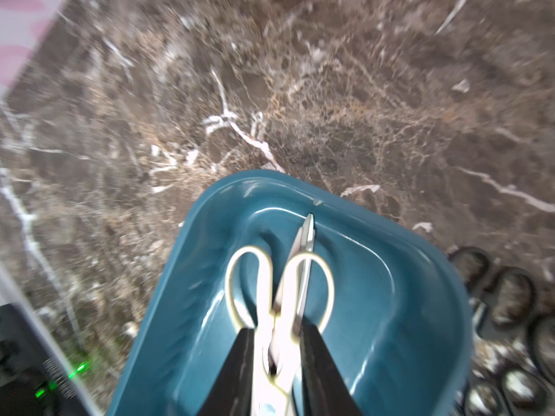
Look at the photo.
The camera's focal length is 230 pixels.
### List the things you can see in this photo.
scissors, bin, marbled surface, dark gripper fingers, green lights

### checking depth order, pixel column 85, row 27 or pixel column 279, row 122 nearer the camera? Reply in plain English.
Pixel column 279, row 122 sits closer.

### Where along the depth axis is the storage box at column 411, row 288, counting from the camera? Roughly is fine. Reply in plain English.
I'd estimate 16 cm.

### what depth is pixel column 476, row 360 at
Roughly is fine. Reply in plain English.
17 cm, roughly.

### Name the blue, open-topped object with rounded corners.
a plastic bin

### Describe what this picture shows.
A dark two-fingered gripper reaches toward white-handled scissors in a blue bin on a brown marbled surface, with black-handled scissors lying off to the right.

